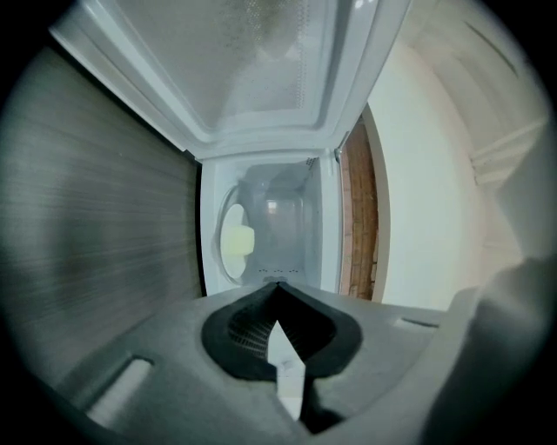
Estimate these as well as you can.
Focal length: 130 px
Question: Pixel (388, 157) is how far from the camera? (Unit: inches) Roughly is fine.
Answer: about 21 in

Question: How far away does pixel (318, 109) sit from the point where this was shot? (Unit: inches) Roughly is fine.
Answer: about 5 in

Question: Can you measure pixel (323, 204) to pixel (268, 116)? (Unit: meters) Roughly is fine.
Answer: about 0.14 m

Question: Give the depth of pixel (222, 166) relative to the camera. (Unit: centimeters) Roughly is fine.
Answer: about 22 cm

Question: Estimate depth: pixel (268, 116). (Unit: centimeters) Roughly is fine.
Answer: about 13 cm

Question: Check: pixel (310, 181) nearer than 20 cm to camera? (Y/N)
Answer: N

